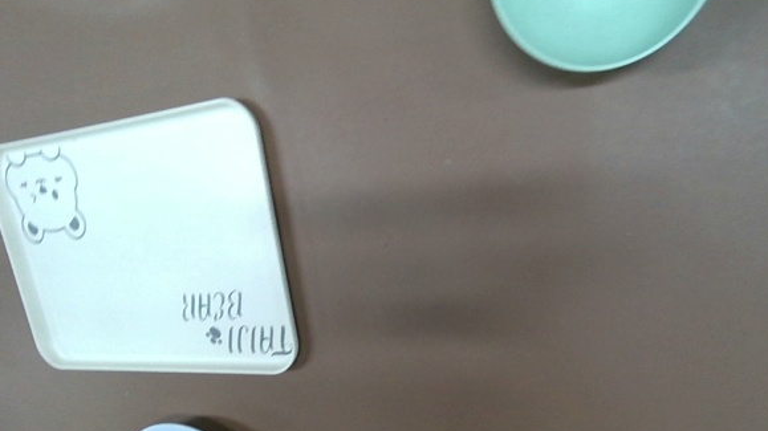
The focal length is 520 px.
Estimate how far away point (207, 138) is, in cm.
48.1
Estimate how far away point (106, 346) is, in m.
0.602
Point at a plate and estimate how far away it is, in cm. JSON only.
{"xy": [576, 19], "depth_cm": 34.6}
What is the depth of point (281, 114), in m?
0.453
